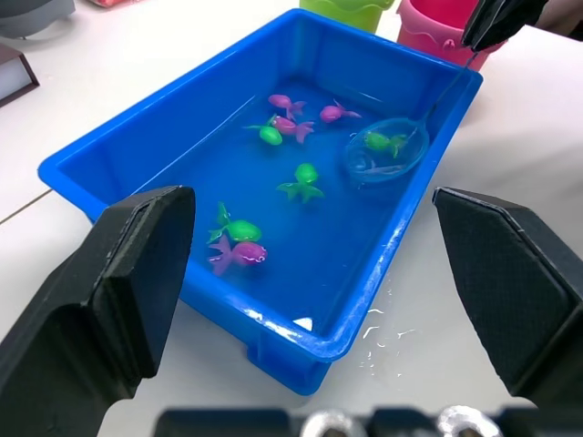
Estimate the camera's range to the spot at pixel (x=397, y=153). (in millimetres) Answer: 321 millimetres or so.
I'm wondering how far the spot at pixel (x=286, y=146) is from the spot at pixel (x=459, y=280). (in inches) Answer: I'd say 10.1 inches.
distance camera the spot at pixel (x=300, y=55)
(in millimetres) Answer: The depth is 356 millimetres.
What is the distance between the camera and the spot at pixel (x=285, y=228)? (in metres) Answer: Around 0.268 metres.
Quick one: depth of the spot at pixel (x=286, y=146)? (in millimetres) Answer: Looks like 325 millimetres.
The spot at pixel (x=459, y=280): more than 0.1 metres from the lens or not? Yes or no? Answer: no
